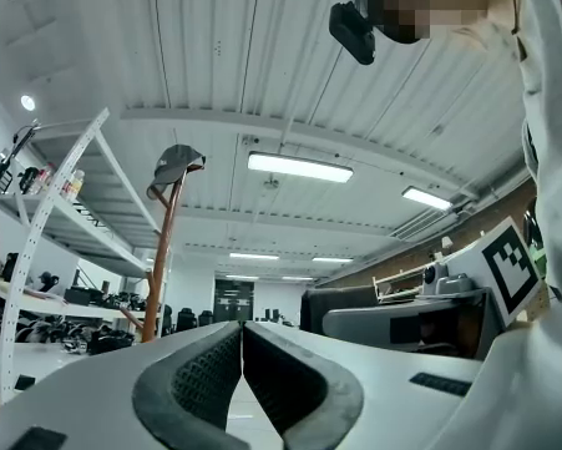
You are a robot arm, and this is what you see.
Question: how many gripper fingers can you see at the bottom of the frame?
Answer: There are two gripper fingers.

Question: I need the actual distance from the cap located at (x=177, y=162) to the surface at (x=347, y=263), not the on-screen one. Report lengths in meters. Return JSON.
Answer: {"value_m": 5.38}

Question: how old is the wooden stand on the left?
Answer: can't tell from a photo

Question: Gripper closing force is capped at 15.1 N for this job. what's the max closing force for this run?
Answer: The closing force is capped at 15.1 N.

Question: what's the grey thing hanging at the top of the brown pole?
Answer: It's a cap.

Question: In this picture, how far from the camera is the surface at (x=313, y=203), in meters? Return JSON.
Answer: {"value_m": 3.28}

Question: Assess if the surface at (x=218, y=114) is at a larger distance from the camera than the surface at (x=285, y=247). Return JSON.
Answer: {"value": false}

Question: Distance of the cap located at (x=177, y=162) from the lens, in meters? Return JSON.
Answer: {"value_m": 0.57}

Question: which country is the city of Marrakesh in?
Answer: Marrakesh is in Morocco.

